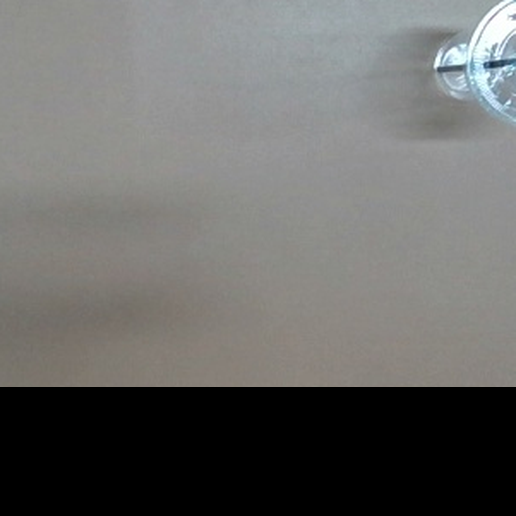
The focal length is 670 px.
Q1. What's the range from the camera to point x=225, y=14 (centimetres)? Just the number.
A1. 61.8

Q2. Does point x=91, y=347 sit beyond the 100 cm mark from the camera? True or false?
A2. False.

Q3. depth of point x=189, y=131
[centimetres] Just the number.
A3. 63.1

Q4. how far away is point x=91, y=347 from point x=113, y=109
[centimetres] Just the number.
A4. 23.9

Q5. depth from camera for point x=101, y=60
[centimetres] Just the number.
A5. 61.9

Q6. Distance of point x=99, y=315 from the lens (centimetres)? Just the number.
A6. 65.4

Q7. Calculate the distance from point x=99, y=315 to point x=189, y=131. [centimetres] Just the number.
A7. 20.5

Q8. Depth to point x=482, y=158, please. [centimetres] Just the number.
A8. 64.9

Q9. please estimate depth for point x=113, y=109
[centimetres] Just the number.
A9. 62.5

